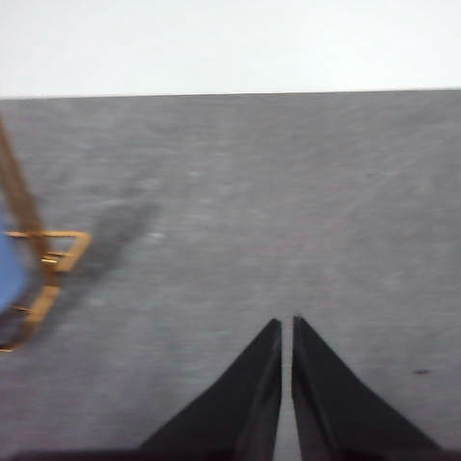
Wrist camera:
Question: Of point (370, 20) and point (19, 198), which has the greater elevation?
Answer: point (370, 20)

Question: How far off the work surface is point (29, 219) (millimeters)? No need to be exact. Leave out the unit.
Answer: 55

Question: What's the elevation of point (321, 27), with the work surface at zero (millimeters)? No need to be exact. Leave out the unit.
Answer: 93

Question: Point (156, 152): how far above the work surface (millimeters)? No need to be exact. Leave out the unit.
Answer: 0

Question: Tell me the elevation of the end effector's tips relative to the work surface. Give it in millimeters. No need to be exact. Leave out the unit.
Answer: 114

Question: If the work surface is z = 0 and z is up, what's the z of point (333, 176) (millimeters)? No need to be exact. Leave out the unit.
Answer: 0

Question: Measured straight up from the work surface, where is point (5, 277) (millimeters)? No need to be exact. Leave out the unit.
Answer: 49

